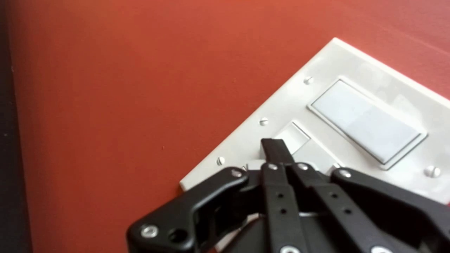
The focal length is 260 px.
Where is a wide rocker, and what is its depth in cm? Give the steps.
Position in the image: (365, 119)
Edges: (329, 87), (408, 152)
Span in the image = √((408 − 329)² + (152 − 87)²) = 102 px
Real span ≈ 6.4 cm
Distance = focal length × real span ÷ span in the image = 260 × 6.4 ÷ 102 = 16.3 cm
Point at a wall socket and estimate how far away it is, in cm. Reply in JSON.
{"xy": [318, 126], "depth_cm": 17.5}
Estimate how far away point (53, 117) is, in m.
0.32
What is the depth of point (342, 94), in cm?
17.7
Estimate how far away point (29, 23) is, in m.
0.47
